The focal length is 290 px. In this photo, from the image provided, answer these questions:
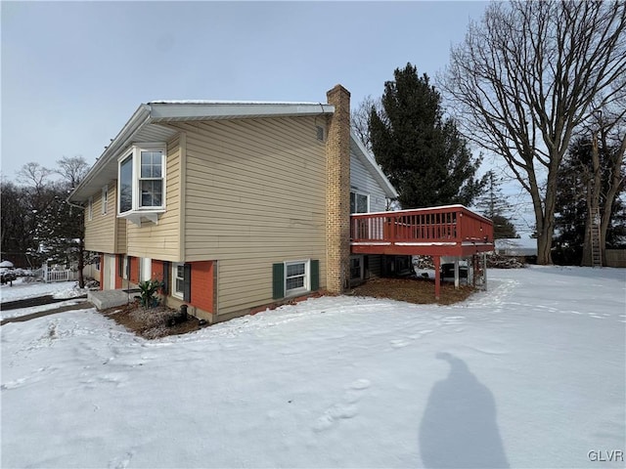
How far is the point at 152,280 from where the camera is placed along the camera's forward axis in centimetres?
901

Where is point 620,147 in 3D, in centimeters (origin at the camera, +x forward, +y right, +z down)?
(2025, 2159, -614)

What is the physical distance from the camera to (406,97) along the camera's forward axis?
62.7 feet

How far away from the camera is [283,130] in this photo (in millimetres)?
8688

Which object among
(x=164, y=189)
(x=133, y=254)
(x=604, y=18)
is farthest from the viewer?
(x=604, y=18)

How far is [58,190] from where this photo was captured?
120 ft

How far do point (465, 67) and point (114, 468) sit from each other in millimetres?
28143

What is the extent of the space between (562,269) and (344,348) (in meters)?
20.7

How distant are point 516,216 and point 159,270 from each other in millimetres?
36011

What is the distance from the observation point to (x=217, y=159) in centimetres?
702

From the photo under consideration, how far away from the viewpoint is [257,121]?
7941mm

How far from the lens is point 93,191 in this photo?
13844 millimetres

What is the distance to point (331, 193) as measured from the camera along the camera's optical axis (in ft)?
33.4

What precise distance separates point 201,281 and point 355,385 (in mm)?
5115

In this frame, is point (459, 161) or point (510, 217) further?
point (510, 217)

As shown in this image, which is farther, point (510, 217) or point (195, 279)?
point (510, 217)

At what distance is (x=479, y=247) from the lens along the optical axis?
10.3m

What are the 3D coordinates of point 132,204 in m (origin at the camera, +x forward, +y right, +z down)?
(7.12, -4.46, -0.74)

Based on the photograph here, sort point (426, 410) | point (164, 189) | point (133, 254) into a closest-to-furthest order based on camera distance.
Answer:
point (426, 410) → point (164, 189) → point (133, 254)

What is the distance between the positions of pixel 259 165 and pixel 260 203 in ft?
3.45

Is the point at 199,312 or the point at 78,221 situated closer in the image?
the point at 199,312

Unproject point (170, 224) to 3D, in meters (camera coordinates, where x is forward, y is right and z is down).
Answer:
(6.66, -3.28, -0.24)

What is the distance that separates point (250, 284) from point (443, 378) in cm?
528
